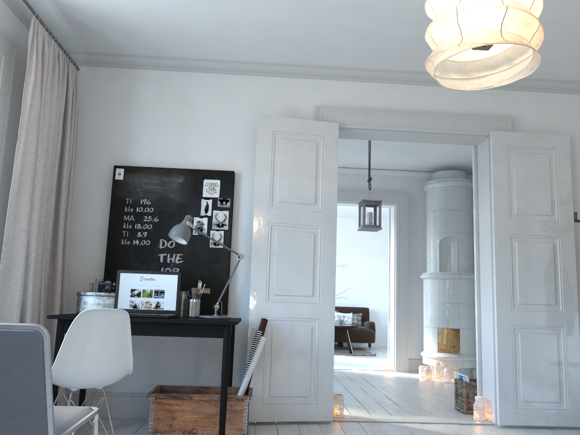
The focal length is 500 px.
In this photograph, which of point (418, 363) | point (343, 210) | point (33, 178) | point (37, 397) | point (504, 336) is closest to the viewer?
point (37, 397)

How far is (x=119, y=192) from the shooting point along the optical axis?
155 inches

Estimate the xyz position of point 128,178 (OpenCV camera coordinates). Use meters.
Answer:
(-1.27, -0.38, 3.95)

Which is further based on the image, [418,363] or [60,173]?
[418,363]

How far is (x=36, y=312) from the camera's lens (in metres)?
3.28

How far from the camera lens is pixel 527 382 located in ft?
12.7

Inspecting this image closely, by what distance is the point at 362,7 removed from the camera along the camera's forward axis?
3.30 m

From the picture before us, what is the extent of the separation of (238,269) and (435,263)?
3608mm

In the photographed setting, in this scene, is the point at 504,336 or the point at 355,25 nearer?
the point at 355,25

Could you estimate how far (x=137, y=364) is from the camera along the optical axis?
3.80 metres

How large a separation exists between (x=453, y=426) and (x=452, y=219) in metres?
3.40

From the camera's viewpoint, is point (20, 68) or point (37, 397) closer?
point (37, 397)

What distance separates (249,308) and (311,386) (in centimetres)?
75

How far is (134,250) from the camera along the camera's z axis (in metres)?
3.87

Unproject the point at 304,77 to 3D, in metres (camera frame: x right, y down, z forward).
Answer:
(0.12, -1.25, 4.21)

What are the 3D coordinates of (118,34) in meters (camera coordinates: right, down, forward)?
(-1.28, -1.44, 3.75)

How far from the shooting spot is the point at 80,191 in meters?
3.97

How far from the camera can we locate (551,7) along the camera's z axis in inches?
127

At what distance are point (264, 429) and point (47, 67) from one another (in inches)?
114

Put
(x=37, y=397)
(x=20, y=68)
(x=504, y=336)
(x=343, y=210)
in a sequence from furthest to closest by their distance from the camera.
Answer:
(x=343, y=210)
(x=504, y=336)
(x=20, y=68)
(x=37, y=397)

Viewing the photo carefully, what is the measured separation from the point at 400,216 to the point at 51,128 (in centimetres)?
493

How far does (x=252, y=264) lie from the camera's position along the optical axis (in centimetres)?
379

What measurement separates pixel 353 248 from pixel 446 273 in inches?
184
